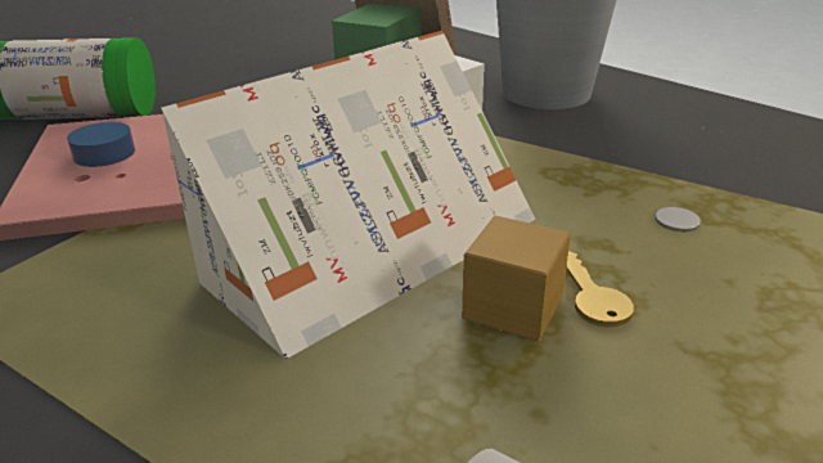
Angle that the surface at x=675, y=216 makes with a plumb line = 90 degrees
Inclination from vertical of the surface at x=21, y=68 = 35 degrees
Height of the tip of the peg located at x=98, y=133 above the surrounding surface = 13 millimetres
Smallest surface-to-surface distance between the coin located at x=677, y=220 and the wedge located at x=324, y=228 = 57 millimetres
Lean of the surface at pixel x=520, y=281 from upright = 0 degrees
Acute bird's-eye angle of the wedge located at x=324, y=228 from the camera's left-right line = 43 degrees
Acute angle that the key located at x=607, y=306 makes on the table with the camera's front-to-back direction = 20 degrees
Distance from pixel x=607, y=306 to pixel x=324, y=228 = 115 millimetres
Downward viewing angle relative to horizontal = 32 degrees
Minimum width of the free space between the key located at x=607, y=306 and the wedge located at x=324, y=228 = 29 millimetres
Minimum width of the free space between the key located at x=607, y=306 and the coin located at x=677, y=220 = 52 millimetres
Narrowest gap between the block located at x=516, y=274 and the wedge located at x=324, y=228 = 17 millimetres
